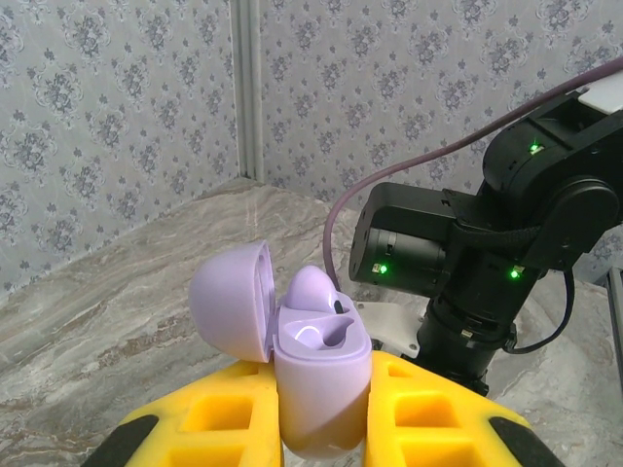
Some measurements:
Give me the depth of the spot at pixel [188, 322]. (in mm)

Seen from the camera, the spot at pixel [188, 322] lies at a depth of 477 millimetres.

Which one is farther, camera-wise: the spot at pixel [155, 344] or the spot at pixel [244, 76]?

Ranking the spot at pixel [155, 344] and the spot at pixel [244, 76] by depth, the farther comes out as the spot at pixel [244, 76].

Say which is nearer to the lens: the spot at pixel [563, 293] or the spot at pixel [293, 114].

The spot at pixel [563, 293] and the spot at pixel [293, 114] differ in depth, and the closer of them is the spot at pixel [563, 293].

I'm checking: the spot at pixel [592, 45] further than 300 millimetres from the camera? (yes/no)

Yes

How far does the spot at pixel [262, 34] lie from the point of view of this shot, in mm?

Along the camera's viewing axis, the spot at pixel [262, 34] is 765 millimetres out.

